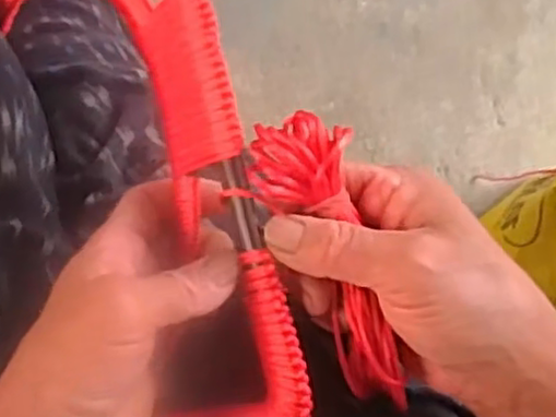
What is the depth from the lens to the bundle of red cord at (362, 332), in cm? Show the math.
Opposite edges: (295, 111), (362, 398)
True span parallel to the image plane ≈ 12.4 cm
Span in the image = √((362 - 295)² + (398 - 111)²) = 295 px
Focal length ≈ 750 px
Depth = focal length · true span / span in the image = 750 · 12.4 / 295 = 31.5 cm
